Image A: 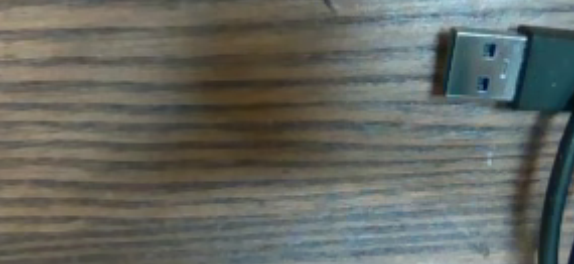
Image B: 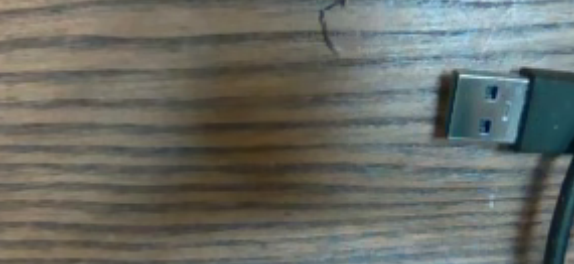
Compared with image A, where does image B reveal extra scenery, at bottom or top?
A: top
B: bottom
A
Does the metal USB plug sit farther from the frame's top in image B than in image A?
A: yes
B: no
A
